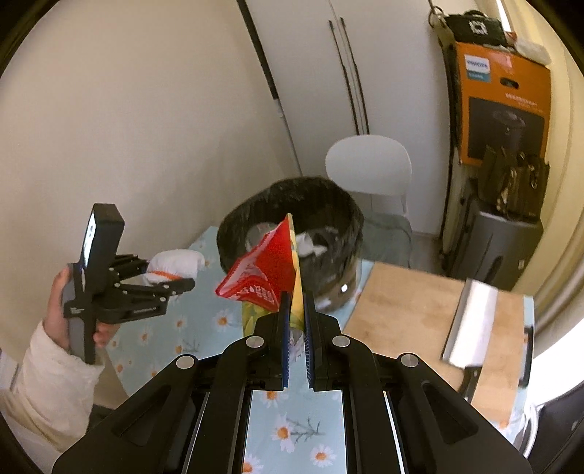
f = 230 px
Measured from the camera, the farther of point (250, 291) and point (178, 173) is point (178, 173).
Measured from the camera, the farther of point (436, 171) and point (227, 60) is point (436, 171).
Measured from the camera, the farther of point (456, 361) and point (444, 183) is point (444, 183).
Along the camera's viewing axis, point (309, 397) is 30.3 cm out.
